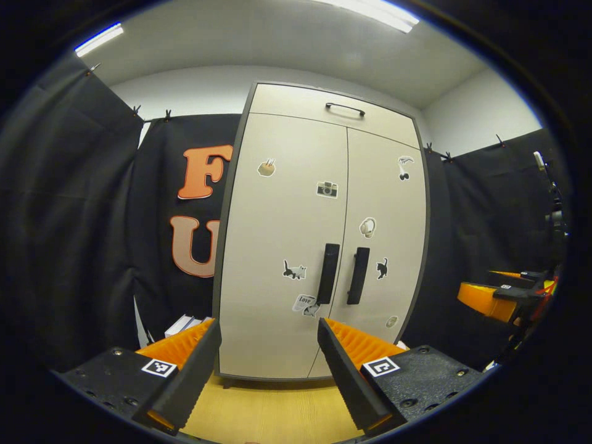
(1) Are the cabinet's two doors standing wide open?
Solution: No, both doors are closed.
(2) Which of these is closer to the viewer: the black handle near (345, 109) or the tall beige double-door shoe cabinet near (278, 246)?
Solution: I'd say the tall beige double-door shoe cabinet.
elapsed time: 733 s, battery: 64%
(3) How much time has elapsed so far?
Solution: 733 seconds
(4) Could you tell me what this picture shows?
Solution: A fisheye view of a tall cream cabinet with dark handles and small stickers, standing between black curtains, with orange and black gripper fingers in the foreground.
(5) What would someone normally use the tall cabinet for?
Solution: It is normally used for storing things behind closed doors.
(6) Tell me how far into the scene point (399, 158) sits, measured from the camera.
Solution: 48.7 cm or so.
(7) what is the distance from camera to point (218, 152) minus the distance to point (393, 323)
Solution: Roughly 47.1 cm farther from the camera.
